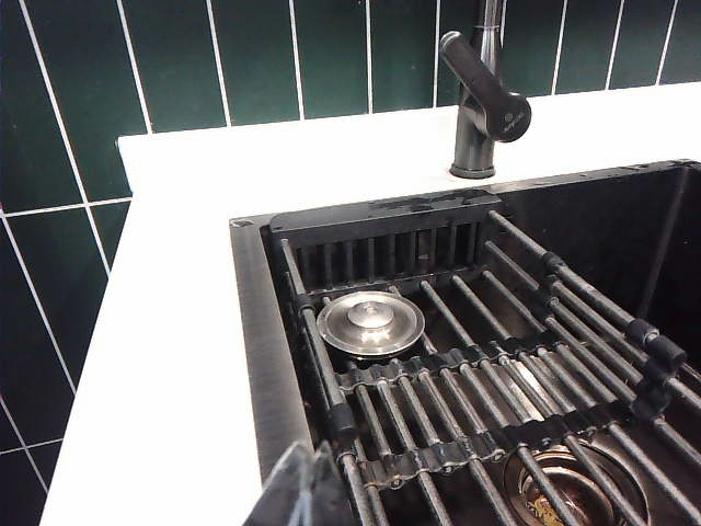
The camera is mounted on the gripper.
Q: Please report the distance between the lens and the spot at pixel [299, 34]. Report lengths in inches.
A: 19.5 in
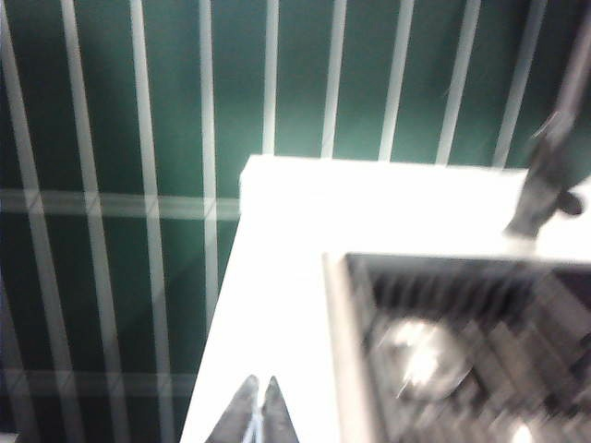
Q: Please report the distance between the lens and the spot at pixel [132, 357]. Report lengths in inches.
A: 26.0 in
